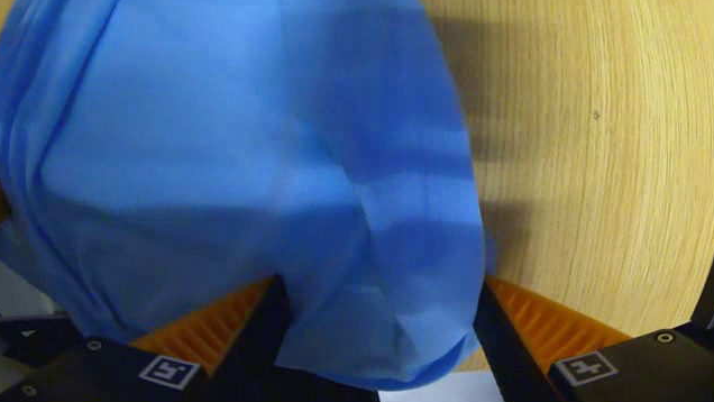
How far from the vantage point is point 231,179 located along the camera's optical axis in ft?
0.453

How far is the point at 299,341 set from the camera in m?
0.147

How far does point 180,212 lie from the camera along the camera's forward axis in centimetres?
14.0

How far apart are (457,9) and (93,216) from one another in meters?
0.201

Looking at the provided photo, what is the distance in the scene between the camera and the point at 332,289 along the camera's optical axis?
0.463 ft

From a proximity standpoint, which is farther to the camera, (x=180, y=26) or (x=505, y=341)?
(x=180, y=26)

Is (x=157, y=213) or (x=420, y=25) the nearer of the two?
(x=420, y=25)

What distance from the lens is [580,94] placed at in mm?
126

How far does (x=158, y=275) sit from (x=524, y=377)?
149 mm

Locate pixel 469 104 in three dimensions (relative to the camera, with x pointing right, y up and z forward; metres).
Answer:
(0.044, 0.041, 0.130)

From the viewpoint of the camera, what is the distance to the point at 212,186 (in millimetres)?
139

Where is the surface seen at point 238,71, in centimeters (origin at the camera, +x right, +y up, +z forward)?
(-4.9, 5.8, 13.1)

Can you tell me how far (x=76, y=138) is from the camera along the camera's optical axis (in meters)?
0.139

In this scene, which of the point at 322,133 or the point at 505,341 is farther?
the point at 322,133

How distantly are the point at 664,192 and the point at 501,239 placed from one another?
3.68 inches

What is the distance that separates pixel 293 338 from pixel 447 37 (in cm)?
15.9

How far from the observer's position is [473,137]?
0.434ft

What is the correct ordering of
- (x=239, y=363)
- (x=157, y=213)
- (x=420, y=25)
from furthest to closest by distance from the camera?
(x=157, y=213), (x=420, y=25), (x=239, y=363)

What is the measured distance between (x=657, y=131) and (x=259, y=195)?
0.608 ft

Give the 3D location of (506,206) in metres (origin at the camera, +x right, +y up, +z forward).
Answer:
(0.060, -0.004, 0.136)

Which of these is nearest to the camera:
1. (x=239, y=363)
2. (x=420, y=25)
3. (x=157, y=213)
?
(x=239, y=363)

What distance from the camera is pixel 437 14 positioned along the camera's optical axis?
0.410 ft

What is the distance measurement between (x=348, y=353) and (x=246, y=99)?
0.127 metres
